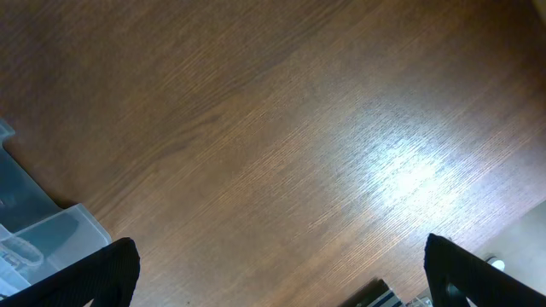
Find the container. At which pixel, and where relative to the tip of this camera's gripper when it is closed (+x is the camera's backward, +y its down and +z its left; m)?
(47, 234), offset (-0.193, 0.052, 0.234)

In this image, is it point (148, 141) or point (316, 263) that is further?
point (316, 263)

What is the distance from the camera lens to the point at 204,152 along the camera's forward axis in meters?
0.335

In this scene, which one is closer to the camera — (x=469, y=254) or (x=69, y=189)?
(x=469, y=254)

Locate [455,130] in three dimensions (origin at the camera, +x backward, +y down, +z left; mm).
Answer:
(-355, -29, -240)

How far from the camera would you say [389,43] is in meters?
0.327

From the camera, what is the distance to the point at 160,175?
33.6cm

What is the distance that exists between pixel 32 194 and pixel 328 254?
0.374 meters

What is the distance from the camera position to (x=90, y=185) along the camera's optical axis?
0.331 m

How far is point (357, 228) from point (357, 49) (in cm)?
22.9

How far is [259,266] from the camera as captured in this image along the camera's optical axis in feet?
1.213

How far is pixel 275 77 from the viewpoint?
12.78 inches

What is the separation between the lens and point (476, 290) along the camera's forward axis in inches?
2.74

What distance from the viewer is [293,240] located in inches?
14.41

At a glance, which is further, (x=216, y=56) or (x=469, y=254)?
(x=216, y=56)

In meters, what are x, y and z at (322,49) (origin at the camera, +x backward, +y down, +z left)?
(-0.323, -0.121, -0.061)

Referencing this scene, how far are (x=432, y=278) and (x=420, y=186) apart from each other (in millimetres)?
313

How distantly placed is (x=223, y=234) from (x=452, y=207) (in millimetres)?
312
